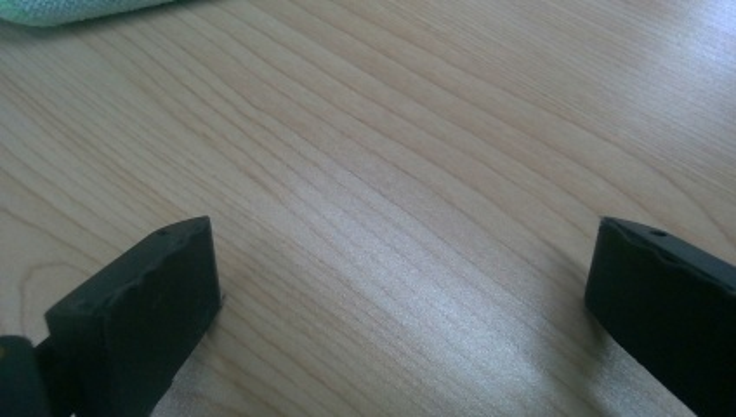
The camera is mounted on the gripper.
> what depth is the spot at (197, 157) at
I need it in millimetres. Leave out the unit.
116
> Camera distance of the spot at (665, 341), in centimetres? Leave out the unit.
6.8
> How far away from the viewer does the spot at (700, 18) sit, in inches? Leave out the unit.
5.6
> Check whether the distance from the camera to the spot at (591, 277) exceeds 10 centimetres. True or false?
false
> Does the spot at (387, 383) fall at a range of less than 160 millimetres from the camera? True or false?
true
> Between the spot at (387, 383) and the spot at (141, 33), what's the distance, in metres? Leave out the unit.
0.148
